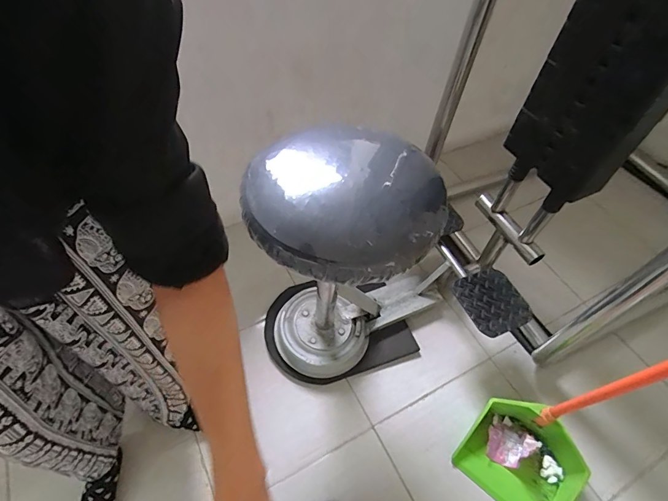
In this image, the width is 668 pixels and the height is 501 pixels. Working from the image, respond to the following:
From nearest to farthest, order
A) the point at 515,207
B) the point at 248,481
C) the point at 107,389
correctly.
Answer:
the point at 248,481 → the point at 107,389 → the point at 515,207

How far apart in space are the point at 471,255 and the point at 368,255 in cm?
78.5

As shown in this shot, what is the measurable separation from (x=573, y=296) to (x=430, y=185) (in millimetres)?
827

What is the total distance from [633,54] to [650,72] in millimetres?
39

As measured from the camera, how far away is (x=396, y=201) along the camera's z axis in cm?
59.1

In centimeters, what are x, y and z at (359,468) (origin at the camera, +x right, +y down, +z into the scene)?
(6.1, 52.2, 90.9)

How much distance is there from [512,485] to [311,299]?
658 millimetres

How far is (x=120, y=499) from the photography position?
0.822 m

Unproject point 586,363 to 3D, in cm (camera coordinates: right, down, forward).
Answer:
(70.5, 31.5, 106.1)

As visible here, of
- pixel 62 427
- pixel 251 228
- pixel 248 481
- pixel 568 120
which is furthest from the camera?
pixel 568 120

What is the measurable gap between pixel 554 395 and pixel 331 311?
0.615 m

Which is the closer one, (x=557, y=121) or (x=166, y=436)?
(x=557, y=121)

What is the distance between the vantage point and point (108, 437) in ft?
2.620

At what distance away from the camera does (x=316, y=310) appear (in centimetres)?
104.7

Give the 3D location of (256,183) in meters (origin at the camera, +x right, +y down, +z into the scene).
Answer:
(-0.122, -0.106, 0.598)

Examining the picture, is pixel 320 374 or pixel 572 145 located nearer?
pixel 572 145

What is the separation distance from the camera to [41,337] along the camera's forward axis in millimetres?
549

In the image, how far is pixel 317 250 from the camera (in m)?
0.537

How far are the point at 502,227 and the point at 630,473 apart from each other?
2.139ft

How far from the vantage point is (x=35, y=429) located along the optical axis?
547 millimetres

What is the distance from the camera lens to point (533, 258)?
97.0 cm

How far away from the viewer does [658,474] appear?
0.887 metres
